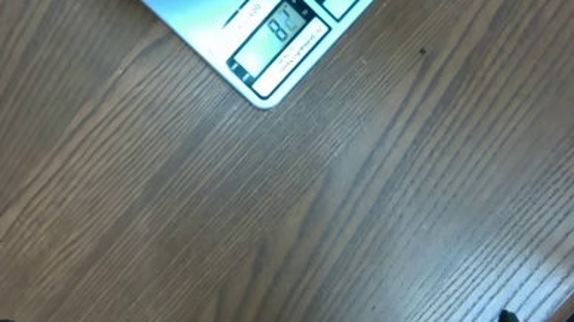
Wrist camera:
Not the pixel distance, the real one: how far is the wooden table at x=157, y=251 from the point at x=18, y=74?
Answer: 16.8 centimetres
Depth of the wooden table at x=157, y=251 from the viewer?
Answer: 35.2 centimetres
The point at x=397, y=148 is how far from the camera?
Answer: 35.4 centimetres
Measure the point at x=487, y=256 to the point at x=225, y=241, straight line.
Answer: 19.3 centimetres
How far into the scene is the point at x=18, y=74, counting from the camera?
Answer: 34.8 centimetres
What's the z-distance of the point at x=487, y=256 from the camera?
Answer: 35.7 centimetres
